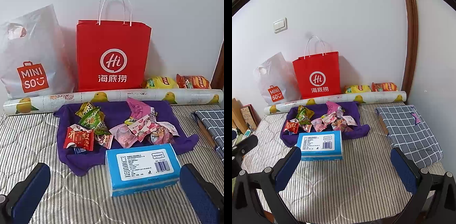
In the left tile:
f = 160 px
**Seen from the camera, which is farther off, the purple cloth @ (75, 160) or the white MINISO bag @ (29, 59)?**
white MINISO bag

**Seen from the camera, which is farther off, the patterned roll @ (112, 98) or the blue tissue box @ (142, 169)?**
patterned roll

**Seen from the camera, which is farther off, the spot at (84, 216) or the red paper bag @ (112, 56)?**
red paper bag @ (112, 56)

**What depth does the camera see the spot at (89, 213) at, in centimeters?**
28.1

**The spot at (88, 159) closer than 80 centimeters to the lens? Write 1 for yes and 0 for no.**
1

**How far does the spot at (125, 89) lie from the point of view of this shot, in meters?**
0.543

